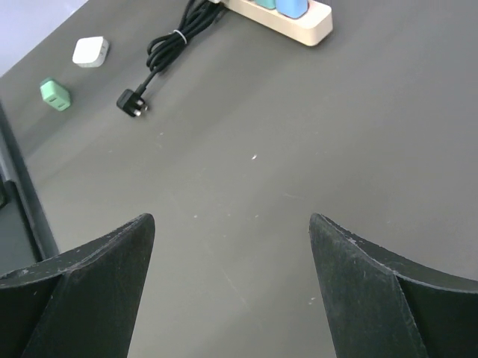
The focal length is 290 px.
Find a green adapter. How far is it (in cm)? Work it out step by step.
Location: (55, 94)
Endpoints: (48, 104), (61, 85)
Span in the image = √((61 - 48)² + (104 - 85)²) = 23 px
True span ≈ 4.1 cm
Depth = focal length × true span / span in the image = 290 × 4.1 / 23 = 51.7 cm
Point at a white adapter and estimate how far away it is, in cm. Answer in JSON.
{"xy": [91, 51], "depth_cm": 54.3}
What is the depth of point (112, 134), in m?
0.475
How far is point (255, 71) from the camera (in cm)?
43.0
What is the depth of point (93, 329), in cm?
8.6
